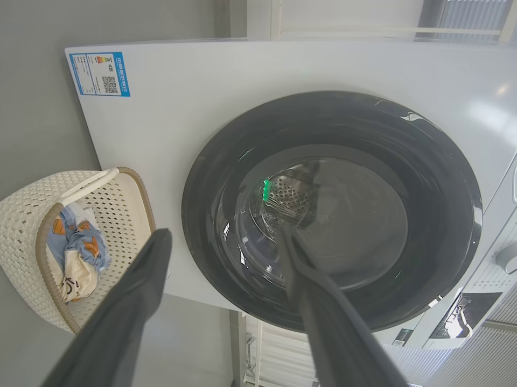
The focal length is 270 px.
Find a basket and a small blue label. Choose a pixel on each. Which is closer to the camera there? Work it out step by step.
Basket: at (130, 208), depth ≈ 52.1 cm
Small blue label: at (98, 67), depth ≈ 41.7 cm
Comparison: 41.7 < 52.1
Closer to the camera: small blue label
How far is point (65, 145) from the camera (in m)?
0.47
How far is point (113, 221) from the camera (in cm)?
53.9
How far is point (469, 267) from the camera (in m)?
0.44
